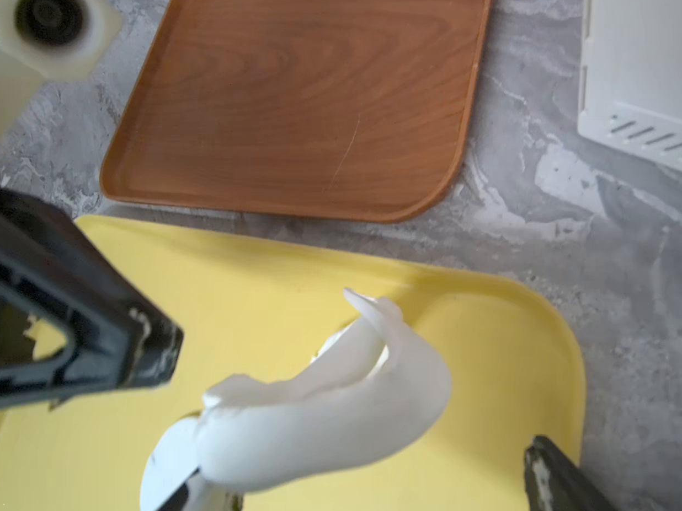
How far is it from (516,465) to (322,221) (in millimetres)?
145

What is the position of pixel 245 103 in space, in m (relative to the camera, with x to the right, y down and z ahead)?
(-0.068, -0.105, 0.282)

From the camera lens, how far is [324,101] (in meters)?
0.24

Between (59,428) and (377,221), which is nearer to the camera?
(377,221)

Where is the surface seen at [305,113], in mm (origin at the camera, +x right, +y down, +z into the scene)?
(-22, -86, 244)

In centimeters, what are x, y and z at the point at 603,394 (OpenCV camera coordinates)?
(9.4, 4.7, 12.3)

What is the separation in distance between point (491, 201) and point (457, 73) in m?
0.07

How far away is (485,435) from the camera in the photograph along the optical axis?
13.7cm

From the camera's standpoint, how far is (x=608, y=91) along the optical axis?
12.1 cm

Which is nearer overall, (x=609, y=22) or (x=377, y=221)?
(x=609, y=22)

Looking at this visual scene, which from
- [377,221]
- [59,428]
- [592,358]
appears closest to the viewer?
[592,358]

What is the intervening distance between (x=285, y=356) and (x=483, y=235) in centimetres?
11.6

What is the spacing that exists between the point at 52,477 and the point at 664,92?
15.29 inches

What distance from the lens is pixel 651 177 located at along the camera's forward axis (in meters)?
0.13

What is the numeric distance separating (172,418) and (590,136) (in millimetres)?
259

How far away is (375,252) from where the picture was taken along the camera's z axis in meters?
0.19

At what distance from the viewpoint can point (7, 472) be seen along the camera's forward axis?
0.31 meters

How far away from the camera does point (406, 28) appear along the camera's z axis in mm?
217

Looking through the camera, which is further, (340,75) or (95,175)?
(95,175)

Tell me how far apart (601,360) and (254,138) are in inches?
9.28

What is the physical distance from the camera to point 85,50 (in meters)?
0.14

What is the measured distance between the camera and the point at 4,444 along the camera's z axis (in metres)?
0.32

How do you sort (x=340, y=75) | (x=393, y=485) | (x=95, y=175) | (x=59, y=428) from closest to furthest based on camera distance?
(x=393, y=485), (x=340, y=75), (x=59, y=428), (x=95, y=175)
